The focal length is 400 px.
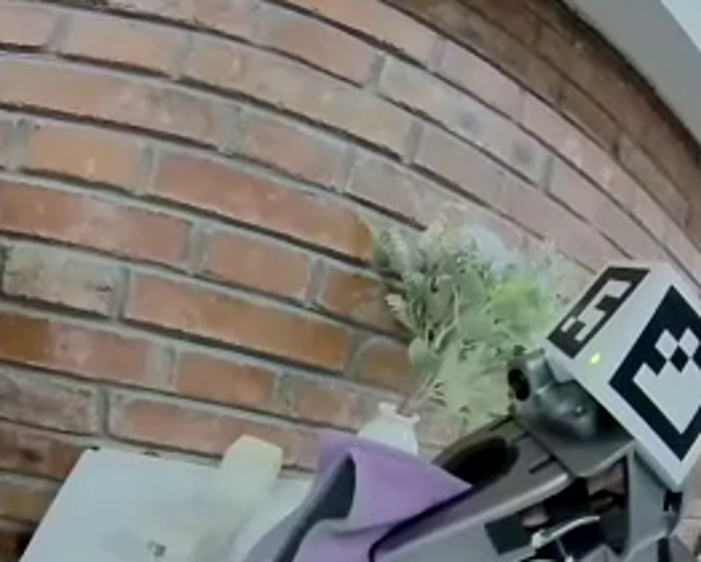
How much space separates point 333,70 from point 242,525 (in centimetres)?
44.5

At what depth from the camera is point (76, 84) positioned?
34.1 centimetres

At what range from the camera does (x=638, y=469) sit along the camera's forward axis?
0.443ft

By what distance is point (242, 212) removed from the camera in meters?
0.395

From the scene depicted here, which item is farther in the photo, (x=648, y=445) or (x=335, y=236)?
(x=335, y=236)

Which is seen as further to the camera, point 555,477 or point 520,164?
point 520,164

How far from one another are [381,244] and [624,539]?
1.152 feet

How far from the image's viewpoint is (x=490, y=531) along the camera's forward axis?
147 mm

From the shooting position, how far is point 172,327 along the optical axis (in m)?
0.368

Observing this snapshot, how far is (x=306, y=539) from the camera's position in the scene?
0.169 meters

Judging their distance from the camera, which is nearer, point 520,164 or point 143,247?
point 143,247

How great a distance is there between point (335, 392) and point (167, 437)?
187 mm

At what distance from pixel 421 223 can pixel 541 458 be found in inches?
13.06

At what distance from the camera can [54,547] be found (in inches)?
6.98

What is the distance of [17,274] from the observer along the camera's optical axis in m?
0.317

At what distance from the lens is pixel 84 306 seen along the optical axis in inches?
13.31

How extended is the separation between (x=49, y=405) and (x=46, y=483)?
8.8cm

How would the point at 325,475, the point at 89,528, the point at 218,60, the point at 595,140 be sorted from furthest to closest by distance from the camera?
the point at 595,140, the point at 218,60, the point at 89,528, the point at 325,475

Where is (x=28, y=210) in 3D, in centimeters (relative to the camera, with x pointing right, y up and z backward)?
(-28.8, 8.6, -32.3)

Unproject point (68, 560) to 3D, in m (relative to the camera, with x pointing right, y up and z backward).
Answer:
(-0.177, -0.159, -0.171)

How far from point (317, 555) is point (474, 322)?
23.8 cm

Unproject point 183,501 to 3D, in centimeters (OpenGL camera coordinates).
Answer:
(-14.3, -17.9, -28.6)

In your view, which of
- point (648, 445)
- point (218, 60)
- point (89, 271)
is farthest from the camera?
point (218, 60)
